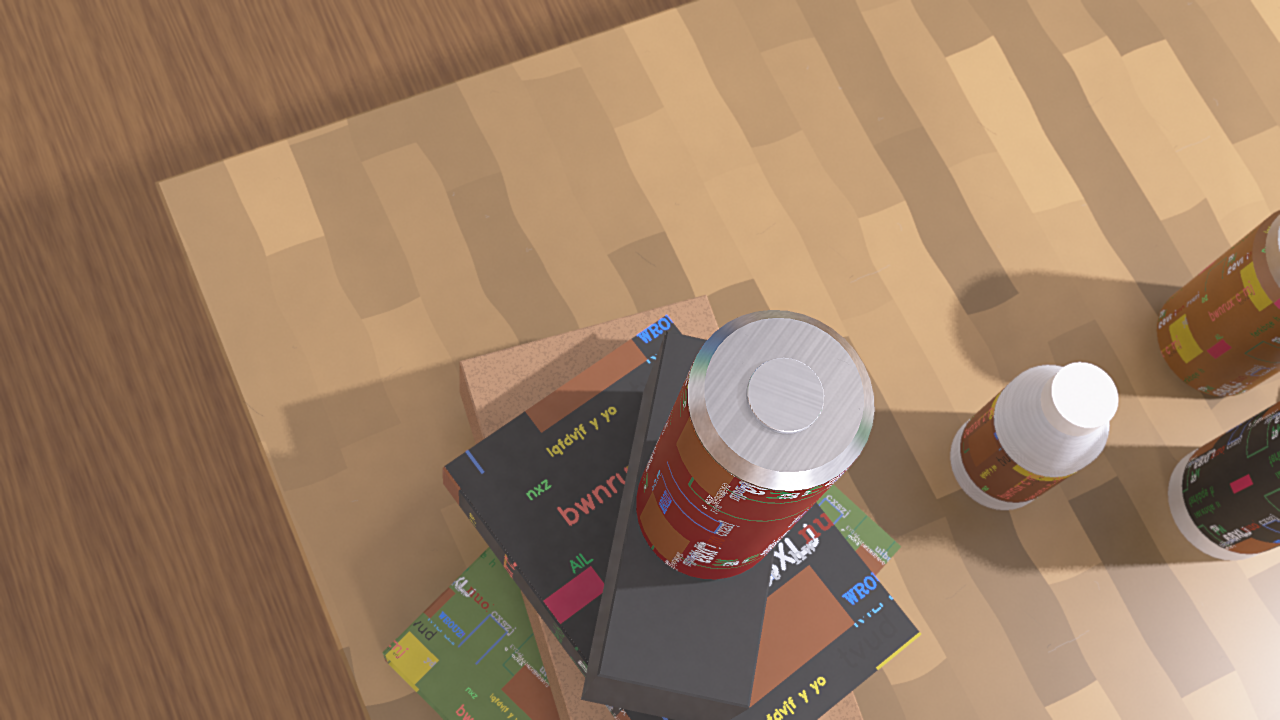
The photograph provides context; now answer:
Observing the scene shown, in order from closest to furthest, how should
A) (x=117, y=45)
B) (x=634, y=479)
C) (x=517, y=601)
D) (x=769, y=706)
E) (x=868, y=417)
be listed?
(x=868, y=417), (x=634, y=479), (x=769, y=706), (x=517, y=601), (x=117, y=45)

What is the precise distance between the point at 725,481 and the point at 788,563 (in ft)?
0.673

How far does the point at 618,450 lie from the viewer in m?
0.602

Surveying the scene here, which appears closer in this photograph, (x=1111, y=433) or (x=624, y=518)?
(x=624, y=518)

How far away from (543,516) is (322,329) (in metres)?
0.186

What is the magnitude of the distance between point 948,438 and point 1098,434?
98 millimetres

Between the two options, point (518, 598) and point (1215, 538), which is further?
point (1215, 538)

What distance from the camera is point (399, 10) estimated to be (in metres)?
1.638

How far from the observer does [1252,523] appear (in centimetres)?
67.3

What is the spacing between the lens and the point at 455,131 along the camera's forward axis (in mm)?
754

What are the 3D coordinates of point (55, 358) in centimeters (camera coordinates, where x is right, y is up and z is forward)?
(-59.4, 0.2, 145.5)

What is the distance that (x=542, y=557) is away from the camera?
22.94 inches

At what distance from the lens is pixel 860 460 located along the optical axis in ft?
2.358

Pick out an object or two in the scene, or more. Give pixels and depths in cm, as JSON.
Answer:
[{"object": "coin", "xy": [785, 395], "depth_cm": 39.3}, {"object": "bottle", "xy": [1034, 434], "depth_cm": 64.2}]

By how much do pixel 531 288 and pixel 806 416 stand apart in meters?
0.356

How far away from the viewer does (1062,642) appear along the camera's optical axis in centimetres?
69.9

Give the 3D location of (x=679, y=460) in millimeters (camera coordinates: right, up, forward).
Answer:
(12, -30, 422)

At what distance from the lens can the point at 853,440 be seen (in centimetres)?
39.4
